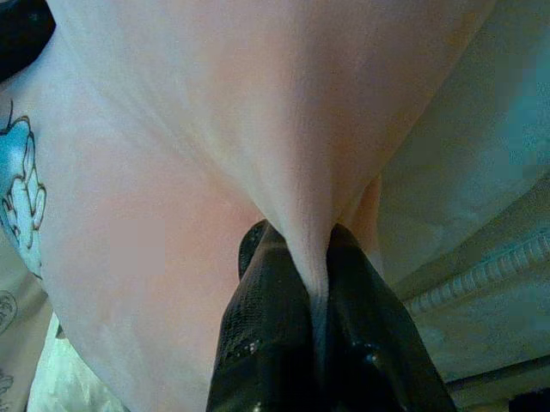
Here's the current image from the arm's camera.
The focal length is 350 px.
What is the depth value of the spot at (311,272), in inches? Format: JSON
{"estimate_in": 2.6}
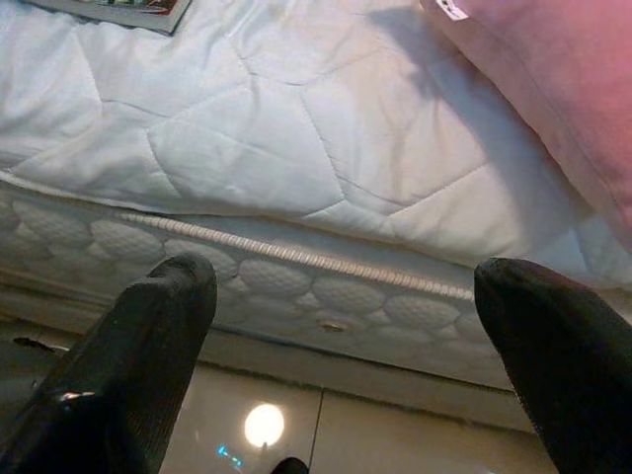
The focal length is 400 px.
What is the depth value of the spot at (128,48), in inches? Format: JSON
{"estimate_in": 11.9}
